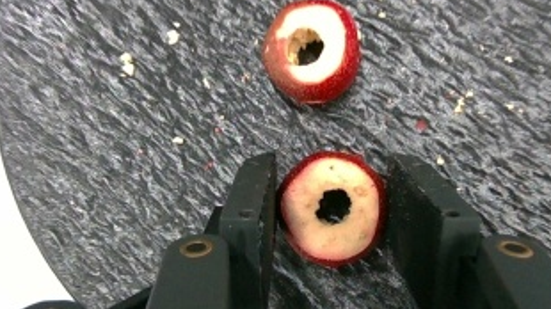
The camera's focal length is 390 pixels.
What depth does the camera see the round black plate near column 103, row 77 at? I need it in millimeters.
131 millimeters

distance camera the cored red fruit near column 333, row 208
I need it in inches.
3.4 inches

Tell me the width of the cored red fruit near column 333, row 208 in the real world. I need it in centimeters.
2.2 centimeters

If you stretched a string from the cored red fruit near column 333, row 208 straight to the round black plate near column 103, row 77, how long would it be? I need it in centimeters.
9.5 centimeters

